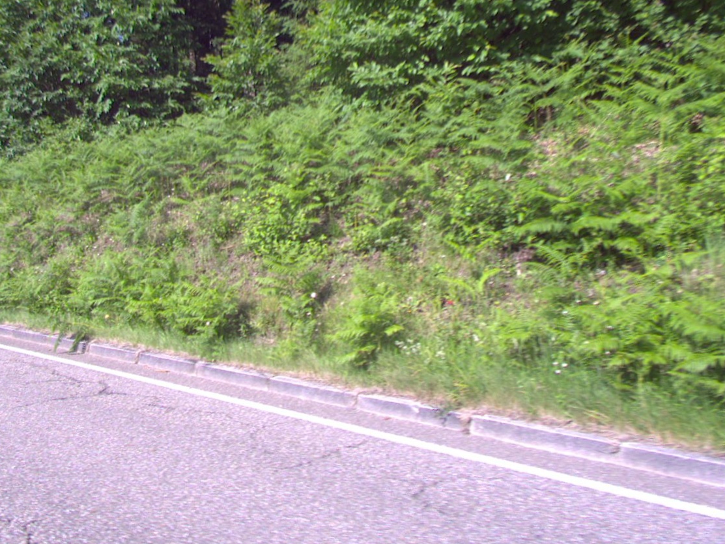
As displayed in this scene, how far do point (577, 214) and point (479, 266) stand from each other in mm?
1107

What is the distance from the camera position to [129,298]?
803 cm

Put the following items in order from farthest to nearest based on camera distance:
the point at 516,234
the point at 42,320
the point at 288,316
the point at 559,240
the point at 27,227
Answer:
the point at 27,227 → the point at 42,320 → the point at 288,316 → the point at 516,234 → the point at 559,240

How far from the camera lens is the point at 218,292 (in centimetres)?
782

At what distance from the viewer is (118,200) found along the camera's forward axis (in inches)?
447

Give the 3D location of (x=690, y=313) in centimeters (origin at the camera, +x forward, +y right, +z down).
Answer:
(535, 240, 28)

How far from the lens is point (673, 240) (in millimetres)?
5978

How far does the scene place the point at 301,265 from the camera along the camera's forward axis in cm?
747

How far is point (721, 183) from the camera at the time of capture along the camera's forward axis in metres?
6.34

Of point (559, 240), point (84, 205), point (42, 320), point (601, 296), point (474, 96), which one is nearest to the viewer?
point (601, 296)

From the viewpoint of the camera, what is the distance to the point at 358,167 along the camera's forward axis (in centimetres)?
825

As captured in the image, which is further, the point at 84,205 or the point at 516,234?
the point at 84,205

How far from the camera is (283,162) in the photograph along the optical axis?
903 centimetres

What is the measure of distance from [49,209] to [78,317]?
185 inches

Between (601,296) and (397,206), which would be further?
(397,206)

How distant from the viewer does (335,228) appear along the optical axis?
26.2 ft

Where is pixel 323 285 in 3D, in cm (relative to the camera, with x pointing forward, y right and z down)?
(715, -44, 14)

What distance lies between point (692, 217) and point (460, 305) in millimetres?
2010

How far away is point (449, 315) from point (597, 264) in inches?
55.8

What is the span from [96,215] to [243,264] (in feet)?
14.7

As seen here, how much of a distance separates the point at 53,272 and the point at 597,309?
8.57m

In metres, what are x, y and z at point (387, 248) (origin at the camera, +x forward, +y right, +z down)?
(7.14, 0.26, -0.25)

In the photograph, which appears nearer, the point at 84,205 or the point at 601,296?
the point at 601,296
